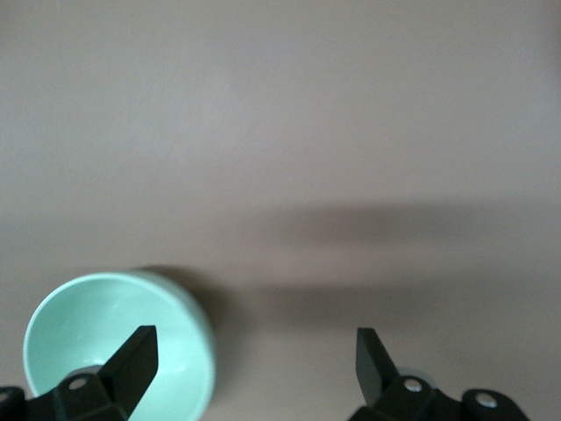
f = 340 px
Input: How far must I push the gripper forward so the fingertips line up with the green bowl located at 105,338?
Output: 10.4 centimetres
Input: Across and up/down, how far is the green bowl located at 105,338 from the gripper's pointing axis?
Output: 13.1 centimetres to the left; 5.5 centimetres down
